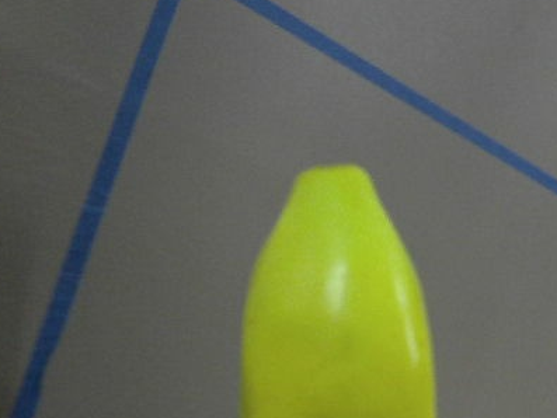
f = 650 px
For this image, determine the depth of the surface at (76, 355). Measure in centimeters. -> 31.5 centimeters
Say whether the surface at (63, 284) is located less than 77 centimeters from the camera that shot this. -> yes
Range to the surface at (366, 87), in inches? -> 15.6 inches
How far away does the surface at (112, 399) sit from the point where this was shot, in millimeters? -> 323 millimeters
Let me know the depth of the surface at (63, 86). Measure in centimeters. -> 31.1 centimeters
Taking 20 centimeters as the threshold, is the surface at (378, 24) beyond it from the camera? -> yes
